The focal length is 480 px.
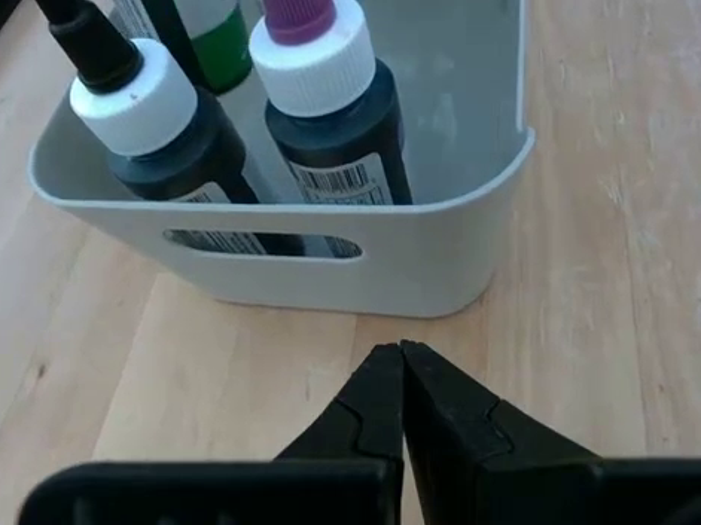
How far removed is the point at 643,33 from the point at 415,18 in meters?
0.106

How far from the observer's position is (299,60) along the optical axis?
0.103 metres

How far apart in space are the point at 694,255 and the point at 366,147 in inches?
4.92

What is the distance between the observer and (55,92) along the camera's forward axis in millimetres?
296

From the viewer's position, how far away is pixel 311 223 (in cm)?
11.3

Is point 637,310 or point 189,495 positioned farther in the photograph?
point 637,310

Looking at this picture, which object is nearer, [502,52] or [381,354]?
[381,354]

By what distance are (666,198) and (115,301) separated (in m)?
0.225

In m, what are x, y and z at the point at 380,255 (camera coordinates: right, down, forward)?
(0.008, -0.002, 0.125)

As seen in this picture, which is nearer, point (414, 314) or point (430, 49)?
point (414, 314)

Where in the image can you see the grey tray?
(317,243)

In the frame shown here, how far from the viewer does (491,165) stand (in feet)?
0.645

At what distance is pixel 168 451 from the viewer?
172 mm

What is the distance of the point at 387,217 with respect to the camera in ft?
0.343

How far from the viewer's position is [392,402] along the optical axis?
74mm

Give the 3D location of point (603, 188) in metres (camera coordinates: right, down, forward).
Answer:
(0.096, -0.028, 0.183)

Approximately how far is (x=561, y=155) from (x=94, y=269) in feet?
0.689

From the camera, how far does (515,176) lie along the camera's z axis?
4.12 inches
